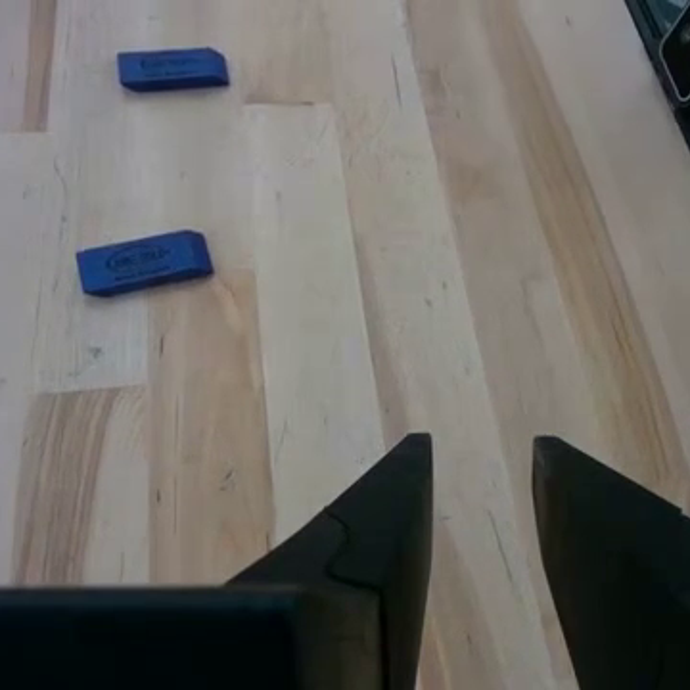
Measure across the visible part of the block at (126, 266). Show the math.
Actual size ≈ 5.0 cm
Edges: (78, 277), (208, 250)
Size in pixels = √((208 − 78)² + (277 − 250)²) = 133 px
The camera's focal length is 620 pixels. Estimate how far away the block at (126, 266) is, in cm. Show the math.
Distance from the camera = focal length × actual size / size in pixels = 620 × 5.0 / 133 = 23.3 cm
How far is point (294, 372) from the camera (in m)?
0.245
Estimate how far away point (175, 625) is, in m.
0.036
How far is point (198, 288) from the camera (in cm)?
25.4
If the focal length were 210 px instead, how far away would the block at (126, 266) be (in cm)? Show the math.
Distance from the camera = focal length × actual size / size in pixels = 210 × 5.0 / 133 = 7.9 cm
